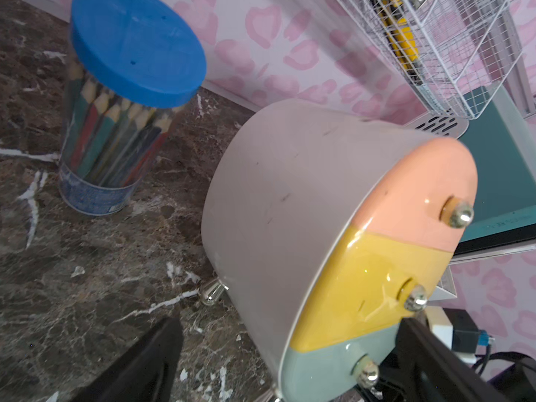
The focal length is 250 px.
Prompt: What is the current distance between the fingertips and the blue-lidded pencil tube at <135, 58>?
Response: From the fingertips, the distance to the blue-lidded pencil tube at <135, 58> comes to 147 mm.

